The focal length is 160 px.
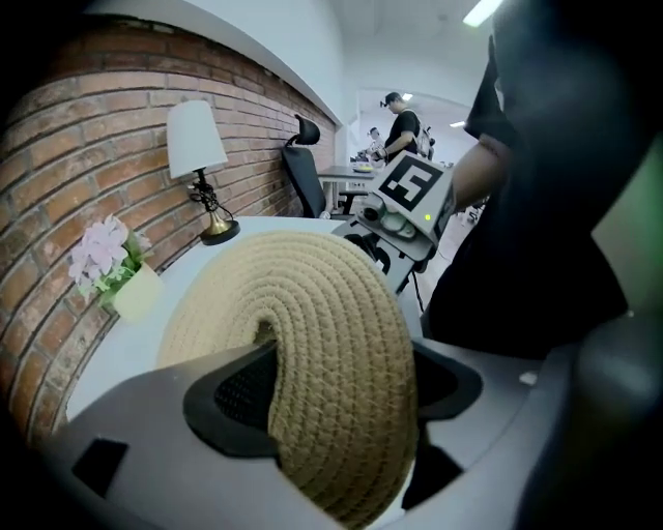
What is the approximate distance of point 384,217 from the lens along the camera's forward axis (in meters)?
0.166

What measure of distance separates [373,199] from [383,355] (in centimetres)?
14.9

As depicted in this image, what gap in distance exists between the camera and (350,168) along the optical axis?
6.640 ft

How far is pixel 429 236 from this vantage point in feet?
0.442

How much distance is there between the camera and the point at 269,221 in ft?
1.665

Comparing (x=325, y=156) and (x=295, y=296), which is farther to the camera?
(x=325, y=156)

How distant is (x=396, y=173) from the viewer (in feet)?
0.482

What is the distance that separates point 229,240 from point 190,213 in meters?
0.164

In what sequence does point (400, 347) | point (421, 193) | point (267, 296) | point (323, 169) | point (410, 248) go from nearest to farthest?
point (400, 347) → point (267, 296) → point (421, 193) → point (410, 248) → point (323, 169)

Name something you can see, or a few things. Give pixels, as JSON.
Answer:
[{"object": "smooth grey moulded housing", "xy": [136, 436]}]

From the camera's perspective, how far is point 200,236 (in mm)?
390

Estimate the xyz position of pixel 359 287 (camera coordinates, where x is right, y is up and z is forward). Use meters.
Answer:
(0.019, -0.016, 0.106)

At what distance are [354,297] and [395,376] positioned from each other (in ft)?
0.183

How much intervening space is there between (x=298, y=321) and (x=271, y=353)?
0.094 ft

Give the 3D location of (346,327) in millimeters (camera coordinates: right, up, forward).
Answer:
(9, -41, 97)

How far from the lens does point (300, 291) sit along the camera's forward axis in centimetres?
10.8

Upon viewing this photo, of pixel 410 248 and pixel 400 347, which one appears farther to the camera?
pixel 410 248

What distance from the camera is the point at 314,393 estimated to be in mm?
83
